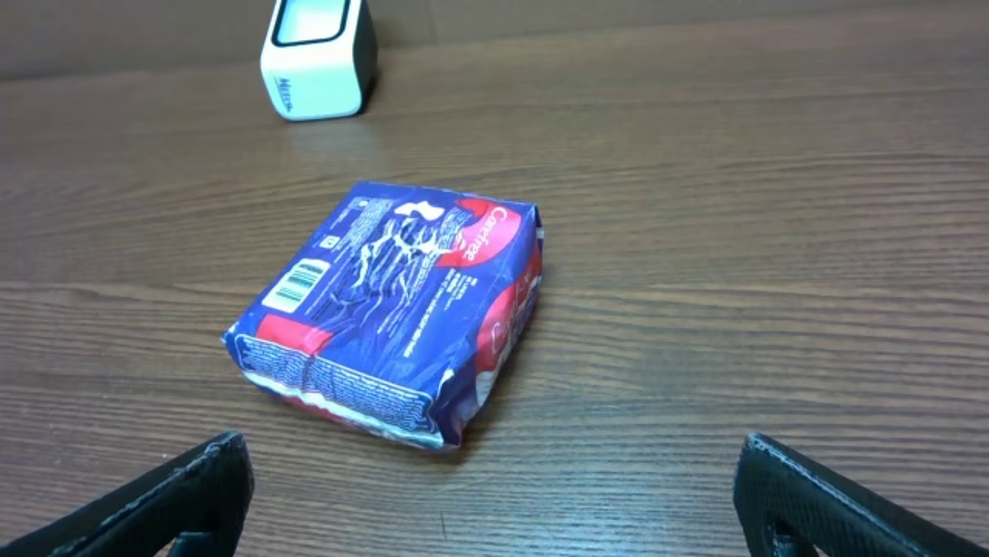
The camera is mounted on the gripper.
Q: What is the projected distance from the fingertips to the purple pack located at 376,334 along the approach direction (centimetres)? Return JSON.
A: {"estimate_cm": 11}
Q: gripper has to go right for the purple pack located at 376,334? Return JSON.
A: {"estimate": false}
